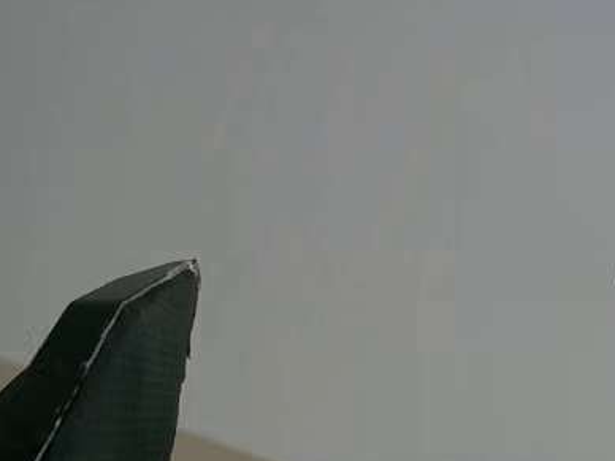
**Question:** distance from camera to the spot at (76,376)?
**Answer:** about 0.065 meters

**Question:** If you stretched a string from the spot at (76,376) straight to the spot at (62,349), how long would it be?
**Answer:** about 0.006 meters

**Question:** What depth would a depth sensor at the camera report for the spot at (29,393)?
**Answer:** about 0.064 meters

